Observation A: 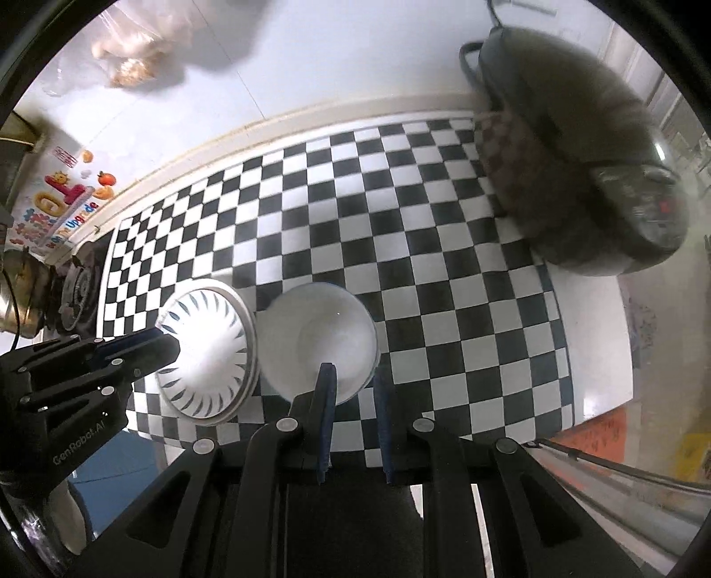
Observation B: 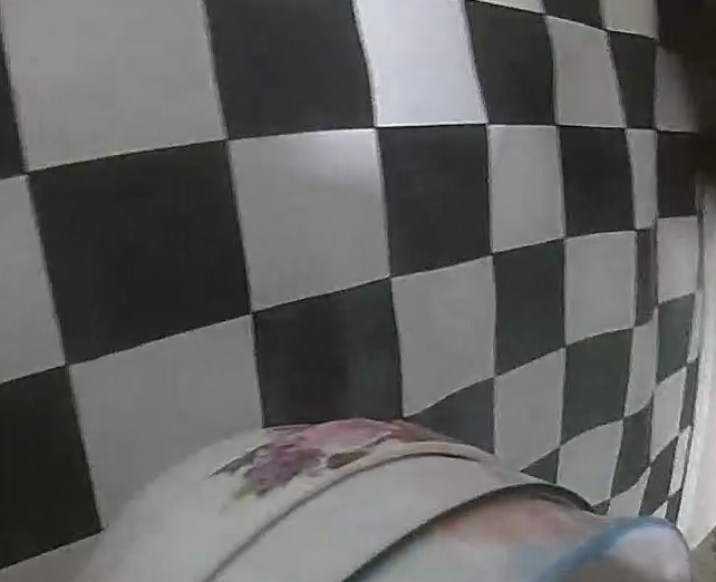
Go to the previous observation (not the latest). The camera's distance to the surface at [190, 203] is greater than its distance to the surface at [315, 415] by 36.8 cm.
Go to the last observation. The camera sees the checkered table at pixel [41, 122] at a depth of 11.5 cm.
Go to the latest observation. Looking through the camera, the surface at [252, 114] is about 14.5 cm away.
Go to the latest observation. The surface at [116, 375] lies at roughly 12.9 cm from the camera.
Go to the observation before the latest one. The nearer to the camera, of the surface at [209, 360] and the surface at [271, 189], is the surface at [209, 360].
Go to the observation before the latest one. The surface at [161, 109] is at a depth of 31.6 cm.
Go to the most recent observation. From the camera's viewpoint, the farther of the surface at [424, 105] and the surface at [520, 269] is the surface at [520, 269].
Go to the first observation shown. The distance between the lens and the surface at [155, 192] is 49.6 cm.
